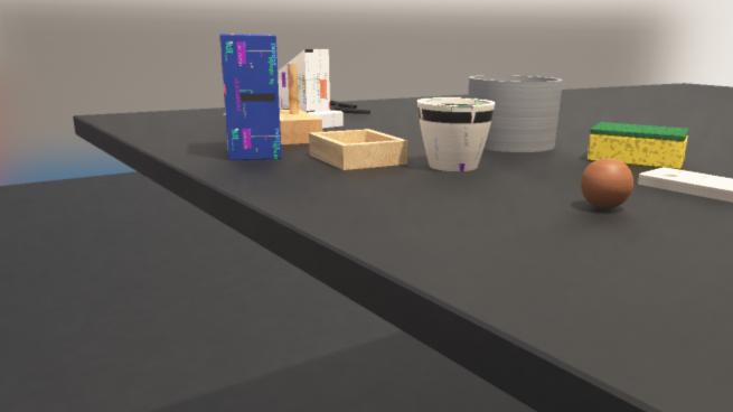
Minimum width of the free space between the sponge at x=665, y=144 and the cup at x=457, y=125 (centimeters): 12.1
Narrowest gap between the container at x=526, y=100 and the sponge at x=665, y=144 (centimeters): 5.0
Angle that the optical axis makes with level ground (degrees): 15
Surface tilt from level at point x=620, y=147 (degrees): 90
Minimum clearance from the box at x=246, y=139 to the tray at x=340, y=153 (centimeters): 3.2
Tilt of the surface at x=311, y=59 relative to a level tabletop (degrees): 90
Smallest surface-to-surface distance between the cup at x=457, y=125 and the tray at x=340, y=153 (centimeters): 1.7
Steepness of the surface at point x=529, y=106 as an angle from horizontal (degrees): 88
